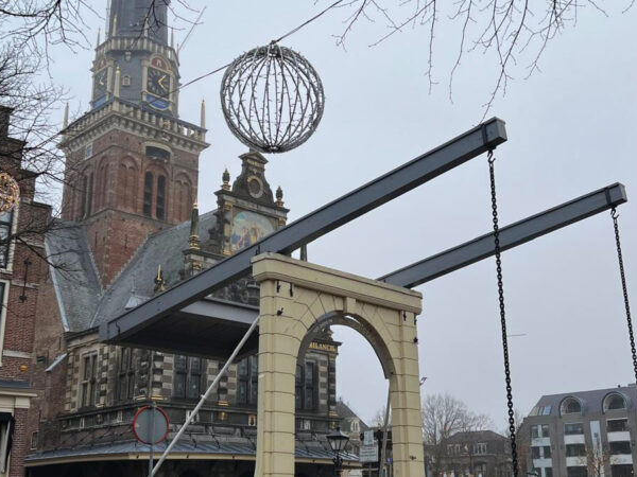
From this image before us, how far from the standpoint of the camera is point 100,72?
47.9m

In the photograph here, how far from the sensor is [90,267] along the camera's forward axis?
41444 mm

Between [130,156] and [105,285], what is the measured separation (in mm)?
8223

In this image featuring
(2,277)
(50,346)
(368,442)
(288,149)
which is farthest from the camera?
(50,346)

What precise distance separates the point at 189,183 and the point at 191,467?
2132 centimetres

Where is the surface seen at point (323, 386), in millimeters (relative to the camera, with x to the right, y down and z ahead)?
(214, 6647, 34906)

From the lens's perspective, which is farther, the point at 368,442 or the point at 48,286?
the point at 48,286

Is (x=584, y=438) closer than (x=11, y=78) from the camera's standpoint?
No

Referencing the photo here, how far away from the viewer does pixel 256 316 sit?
45.9 ft

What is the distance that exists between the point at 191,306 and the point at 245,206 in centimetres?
2099

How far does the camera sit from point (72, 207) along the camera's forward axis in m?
46.3

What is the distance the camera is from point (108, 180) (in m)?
43.2

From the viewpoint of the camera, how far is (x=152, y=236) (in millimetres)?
42951

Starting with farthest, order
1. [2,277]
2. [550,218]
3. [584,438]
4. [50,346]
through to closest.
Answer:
[584,438], [50,346], [2,277], [550,218]

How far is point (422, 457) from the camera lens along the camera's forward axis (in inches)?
466

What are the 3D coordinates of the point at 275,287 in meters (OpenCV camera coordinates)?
(-0.61, 0.70, 10.97)

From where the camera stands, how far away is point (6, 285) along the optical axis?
68.3 feet

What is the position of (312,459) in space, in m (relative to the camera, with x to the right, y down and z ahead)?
(-0.23, 8.87, 31.17)

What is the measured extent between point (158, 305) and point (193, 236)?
64.7 feet

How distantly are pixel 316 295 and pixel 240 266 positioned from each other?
1222mm

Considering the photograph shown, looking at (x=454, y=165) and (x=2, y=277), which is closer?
(x=454, y=165)

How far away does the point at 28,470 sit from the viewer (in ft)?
112

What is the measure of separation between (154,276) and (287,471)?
26.6 m
